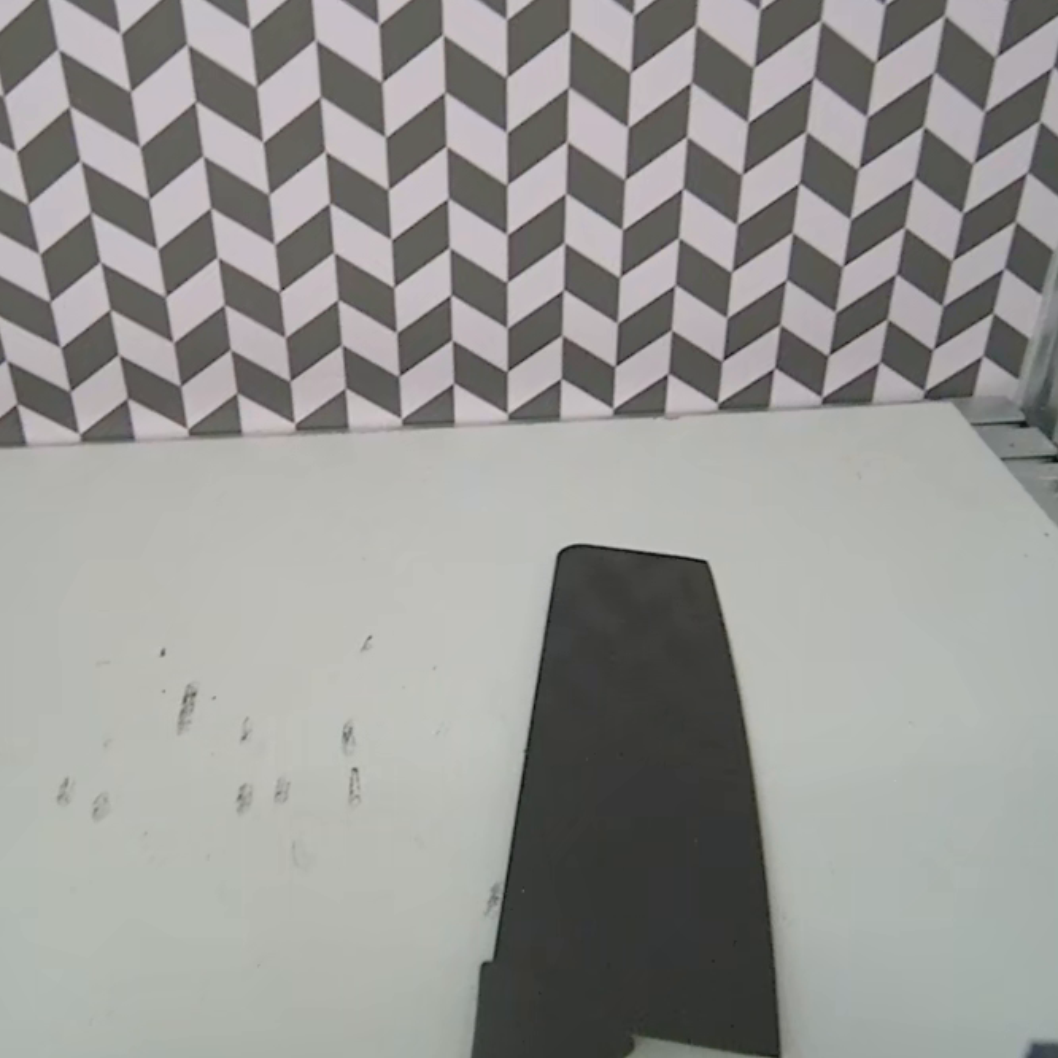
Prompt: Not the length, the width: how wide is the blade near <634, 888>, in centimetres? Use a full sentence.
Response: A grasp on the blade near <634, 888> requires a jaw opening of about 6.1 cm.

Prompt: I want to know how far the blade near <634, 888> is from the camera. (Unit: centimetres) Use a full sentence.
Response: Judging by eye, the blade near <634, 888> is 26.5 cm from the camera.

